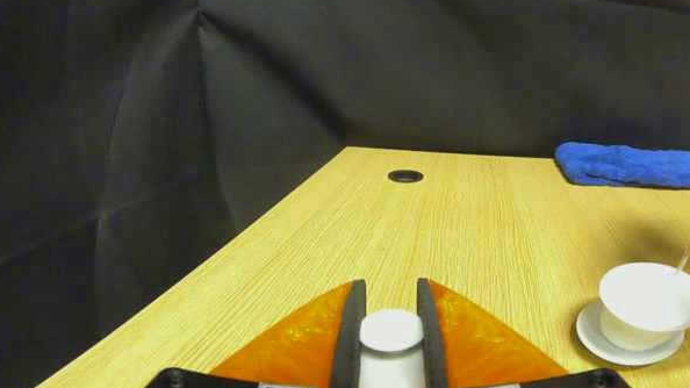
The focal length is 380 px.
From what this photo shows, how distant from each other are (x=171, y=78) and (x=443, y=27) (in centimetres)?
45.5

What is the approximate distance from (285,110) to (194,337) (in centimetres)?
51.2

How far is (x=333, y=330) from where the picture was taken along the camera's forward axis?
0.119 m

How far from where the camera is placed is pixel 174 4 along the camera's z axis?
477 millimetres

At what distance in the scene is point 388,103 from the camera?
62.0 centimetres

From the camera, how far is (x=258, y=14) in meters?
0.553

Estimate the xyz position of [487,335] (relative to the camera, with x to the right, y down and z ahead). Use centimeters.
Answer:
(4.4, 5.5, 10.7)

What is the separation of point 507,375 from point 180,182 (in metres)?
0.609

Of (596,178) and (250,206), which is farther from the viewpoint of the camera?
(250,206)

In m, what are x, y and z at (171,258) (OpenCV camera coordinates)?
(-0.298, 0.136, 0.580)

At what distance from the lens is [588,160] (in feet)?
1.595

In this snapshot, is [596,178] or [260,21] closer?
[596,178]

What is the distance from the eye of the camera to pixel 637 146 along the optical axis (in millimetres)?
495

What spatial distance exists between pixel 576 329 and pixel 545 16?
50.6cm

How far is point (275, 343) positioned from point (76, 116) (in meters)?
0.450

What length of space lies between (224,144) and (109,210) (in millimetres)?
281

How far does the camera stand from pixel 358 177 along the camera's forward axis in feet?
1.866

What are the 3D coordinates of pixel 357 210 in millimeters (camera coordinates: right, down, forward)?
(15, 24, 450)

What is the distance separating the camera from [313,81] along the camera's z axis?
0.619 metres

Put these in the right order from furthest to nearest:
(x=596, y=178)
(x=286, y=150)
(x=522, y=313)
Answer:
(x=286, y=150) → (x=596, y=178) → (x=522, y=313)

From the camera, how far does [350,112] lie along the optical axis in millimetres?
647

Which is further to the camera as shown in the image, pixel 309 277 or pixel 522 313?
pixel 309 277

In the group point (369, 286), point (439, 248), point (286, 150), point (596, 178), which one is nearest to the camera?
point (369, 286)
